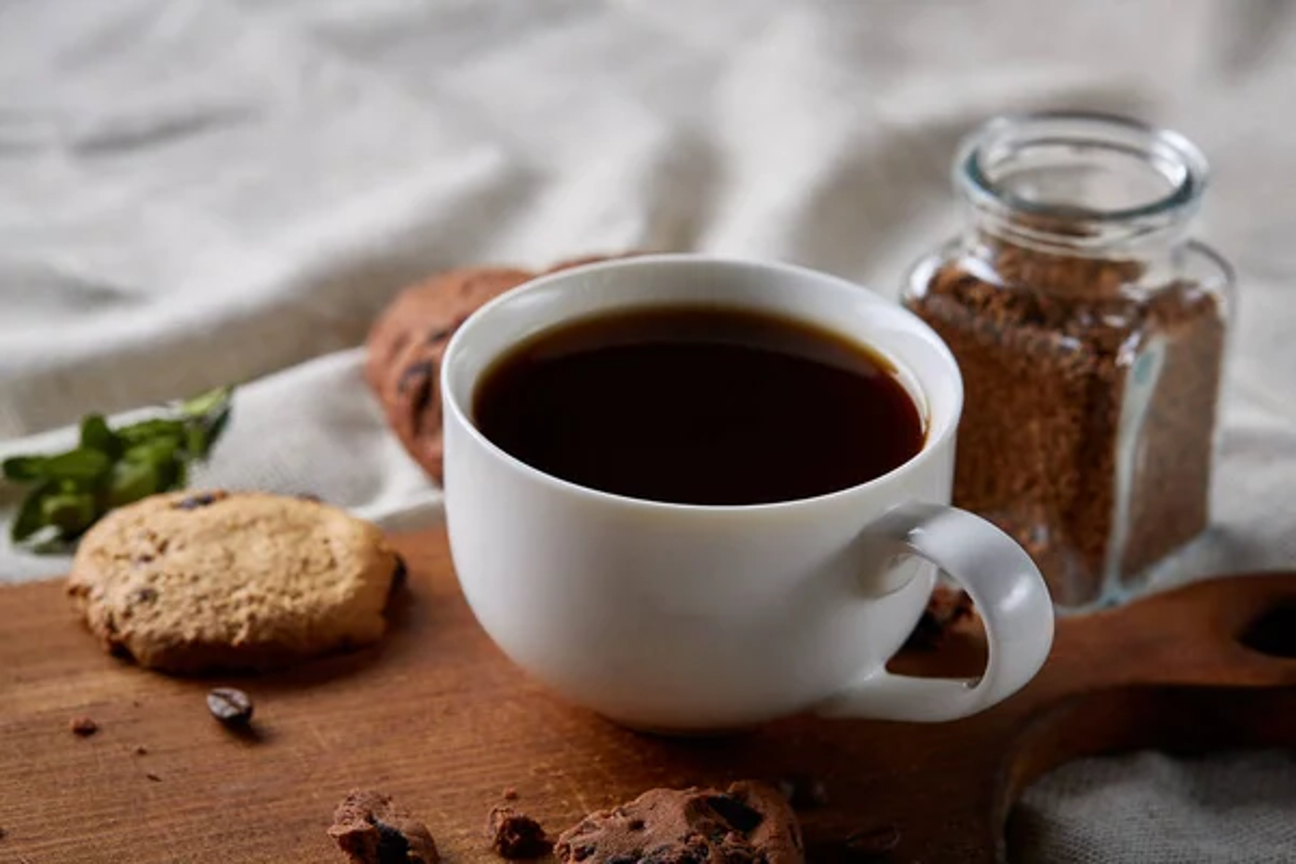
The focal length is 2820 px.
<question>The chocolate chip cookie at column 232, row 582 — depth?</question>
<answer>I'd estimate 52.0 cm.</answer>
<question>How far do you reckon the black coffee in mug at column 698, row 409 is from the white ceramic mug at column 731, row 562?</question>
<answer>That's roughly 5.2 cm.</answer>
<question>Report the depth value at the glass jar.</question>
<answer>56.2 cm or so.</answer>
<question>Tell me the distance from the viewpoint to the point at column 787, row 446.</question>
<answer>I'd say 49.3 cm.</answer>
